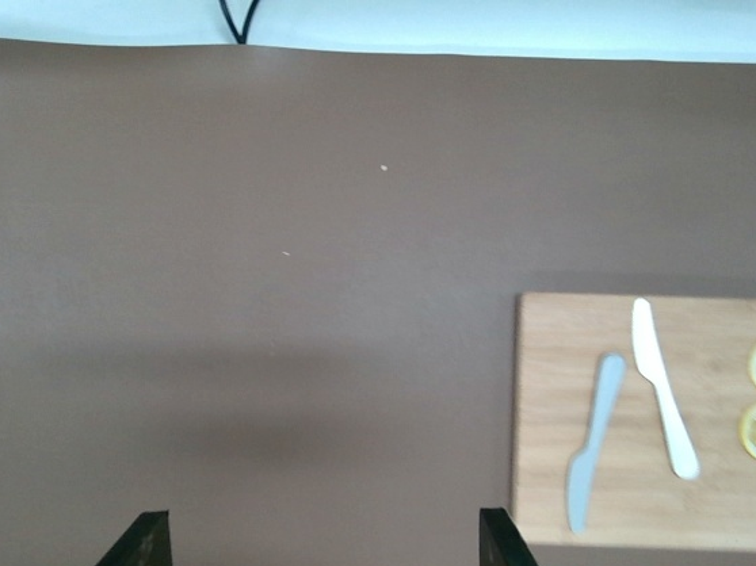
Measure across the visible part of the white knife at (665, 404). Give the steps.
Actual size ≈ 17.2 cm
Edges: (634, 305), (688, 478)
Apparent size = √((688 − 634)² + (478 − 305)²) = 181 px
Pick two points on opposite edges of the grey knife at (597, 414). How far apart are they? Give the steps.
Actual size ≈ 16.7 cm
Edges: (569, 525), (613, 354)
Apparent size = √((613 − 569)² + (525 − 354)²) = 177 px
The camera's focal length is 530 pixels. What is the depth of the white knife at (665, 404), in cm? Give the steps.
Depth = focal length × actual size / apparent size = 530 × 17.2 / 181 = 50.4 cm
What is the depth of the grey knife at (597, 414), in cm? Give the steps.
Depth = focal length × actual size / apparent size = 530 × 16.7 / 177 = 50.0 cm
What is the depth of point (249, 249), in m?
0.509
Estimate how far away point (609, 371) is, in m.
0.492
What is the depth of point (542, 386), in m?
0.495
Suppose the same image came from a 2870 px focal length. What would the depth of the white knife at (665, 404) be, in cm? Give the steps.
Depth = focal length × actual size / apparent size = 2870 × 17.2 / 181 = 272.7 cm
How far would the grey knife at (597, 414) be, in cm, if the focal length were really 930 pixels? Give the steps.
Depth = focal length × actual size / apparent size = 930 × 16.7 / 177 = 87.7 cm
